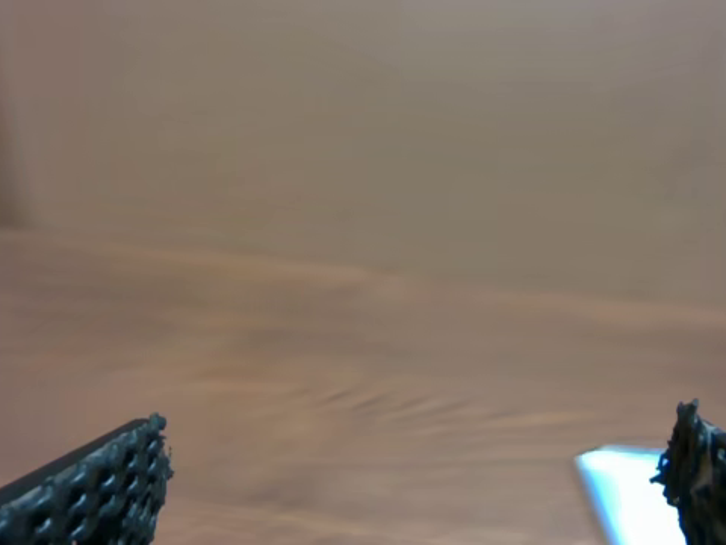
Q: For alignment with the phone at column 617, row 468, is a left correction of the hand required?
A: Nope
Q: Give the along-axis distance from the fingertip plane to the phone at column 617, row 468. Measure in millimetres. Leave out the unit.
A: 180
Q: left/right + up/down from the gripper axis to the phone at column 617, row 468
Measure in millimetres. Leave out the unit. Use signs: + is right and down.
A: 153, 204
